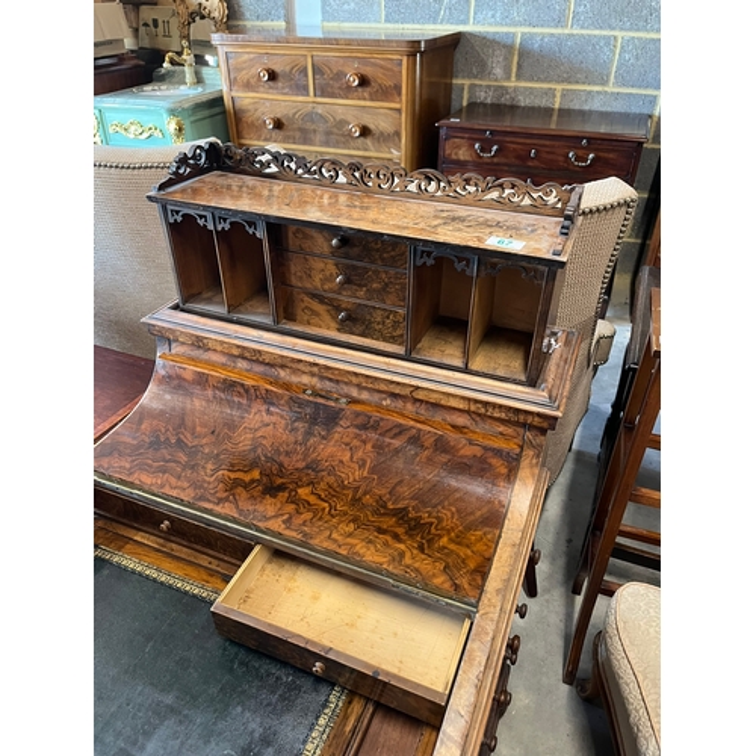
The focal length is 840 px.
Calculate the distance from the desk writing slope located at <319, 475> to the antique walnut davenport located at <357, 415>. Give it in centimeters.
11.6cm.
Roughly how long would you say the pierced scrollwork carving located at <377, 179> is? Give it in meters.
0.653m.
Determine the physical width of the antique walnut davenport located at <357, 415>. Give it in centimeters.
76.3cm.
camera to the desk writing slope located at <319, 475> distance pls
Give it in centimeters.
133.6cm.
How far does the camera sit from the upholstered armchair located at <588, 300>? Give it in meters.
1.676m.
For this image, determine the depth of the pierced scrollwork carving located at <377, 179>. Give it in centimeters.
137.2cm.
